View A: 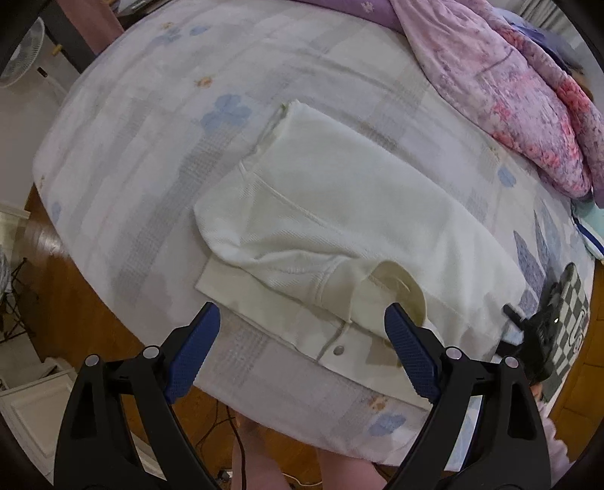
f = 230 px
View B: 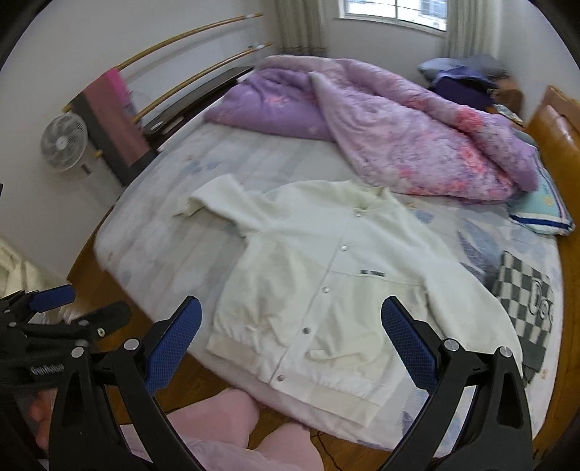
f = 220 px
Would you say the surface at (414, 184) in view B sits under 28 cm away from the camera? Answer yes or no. No
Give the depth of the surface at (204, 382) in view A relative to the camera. 31.1 cm
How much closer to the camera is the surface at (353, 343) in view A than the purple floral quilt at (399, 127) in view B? 37.8 cm
